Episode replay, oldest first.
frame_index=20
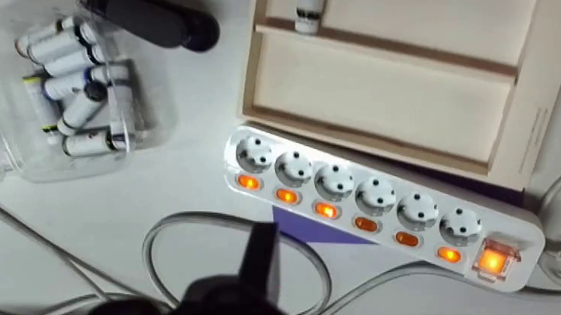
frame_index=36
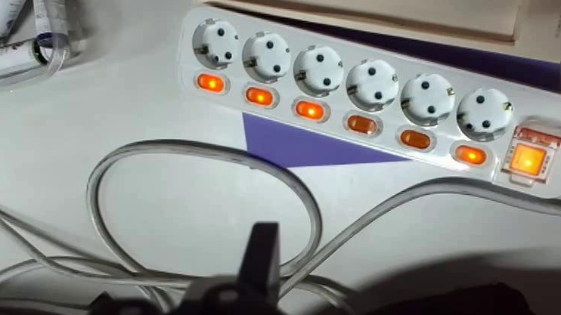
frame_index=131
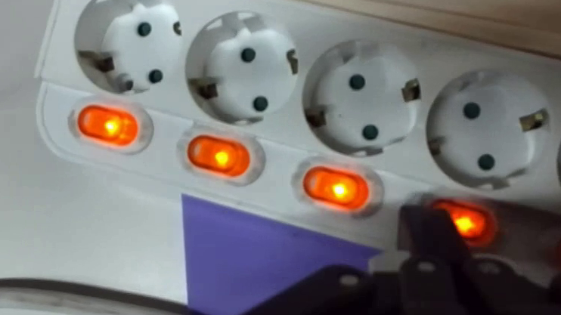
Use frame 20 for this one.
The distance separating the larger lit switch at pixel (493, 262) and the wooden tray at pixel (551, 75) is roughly 17.6 centimetres.
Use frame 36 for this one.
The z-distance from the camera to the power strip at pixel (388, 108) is 40.8 centimetres.
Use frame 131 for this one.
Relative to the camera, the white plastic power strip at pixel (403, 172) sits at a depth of 17.7 centimetres.
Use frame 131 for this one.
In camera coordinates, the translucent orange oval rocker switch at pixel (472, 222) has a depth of 17.1 centimetres.
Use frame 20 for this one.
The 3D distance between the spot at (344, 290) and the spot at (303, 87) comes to 22.6 centimetres.
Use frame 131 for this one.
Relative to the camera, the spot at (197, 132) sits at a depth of 19.3 centimetres.
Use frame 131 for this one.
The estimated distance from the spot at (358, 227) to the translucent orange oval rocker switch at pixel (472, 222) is 3.7 centimetres.
